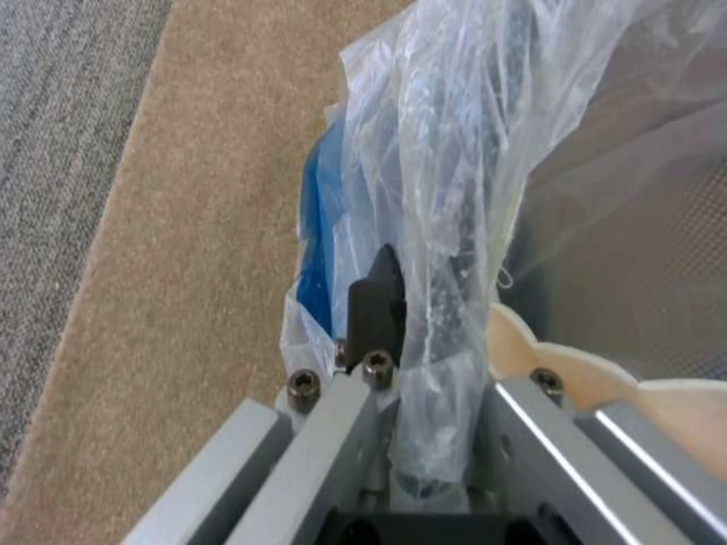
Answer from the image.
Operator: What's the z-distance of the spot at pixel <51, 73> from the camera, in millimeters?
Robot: Approximately 381 millimeters.
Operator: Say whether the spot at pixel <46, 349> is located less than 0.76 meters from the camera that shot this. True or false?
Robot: True.
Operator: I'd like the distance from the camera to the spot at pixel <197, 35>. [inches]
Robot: Approximately 16.1 inches.
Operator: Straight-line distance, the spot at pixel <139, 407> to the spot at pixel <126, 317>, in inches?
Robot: Approximately 2.4 inches.
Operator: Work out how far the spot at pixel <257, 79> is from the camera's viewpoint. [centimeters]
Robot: Approximately 40.1 centimeters.
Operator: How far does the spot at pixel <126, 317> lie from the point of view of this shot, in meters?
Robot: Approximately 0.321 meters.
